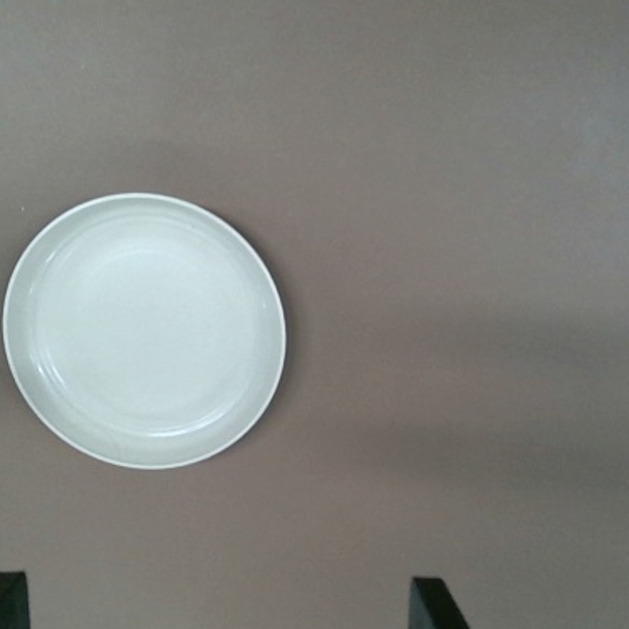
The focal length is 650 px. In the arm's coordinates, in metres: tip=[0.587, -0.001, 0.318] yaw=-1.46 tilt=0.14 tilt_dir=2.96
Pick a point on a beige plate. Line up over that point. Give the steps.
Beige plate: at (145, 332)
Where the gripper would land: (265, 332)
Gap right in the picture ≈ -0.088 m
Gap up in the picture ≈ -0.003 m
Picture right, in the arm's axes = (cos(yaw), sin(yaw)) = (cos(-1.46), sin(-1.46)) = (0.111, -0.994)
Picture up, in the arm's axes = (-sin(yaw), cos(yaw)) = (0.994, 0.111)
Move = gap right × picture right + gap up × picture up = -0.088 × (0.111, -0.994) + (-0.003) × (0.994, 0.111) = (-0.013, 0.087) m
New position = tip + move = (0.587, -0.001) + (-0.013, 0.087) = (0.574, 0.086) m
Distance to move = √((-0.013)² + 0.087²) = 0.088 m
Lined up before the move (within 0.02 m)? 0.088 ≥ 0.02, so no
